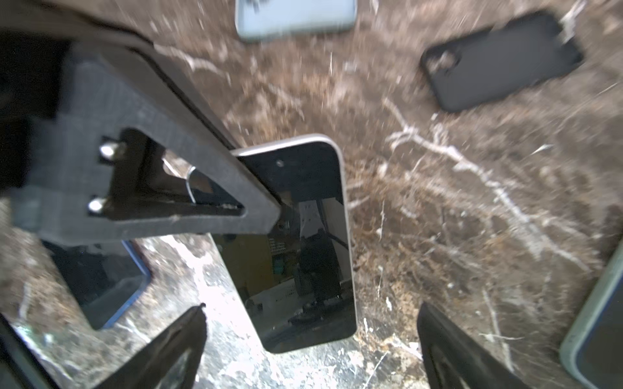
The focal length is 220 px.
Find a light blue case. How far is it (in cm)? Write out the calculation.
Location: (296, 16)
Edge pixels: (234, 21), (355, 21)
Apparent span = 355 - 234 = 121 px
Real span ≈ 14.9 cm
Depth = focal length * real span / apparent span = 220 * 14.9 / 121 = 27.1 cm
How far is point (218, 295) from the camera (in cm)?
21.1
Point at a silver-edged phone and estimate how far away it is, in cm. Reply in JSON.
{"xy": [303, 242], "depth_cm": 11.4}
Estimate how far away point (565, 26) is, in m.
0.231
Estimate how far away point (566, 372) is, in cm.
17.1
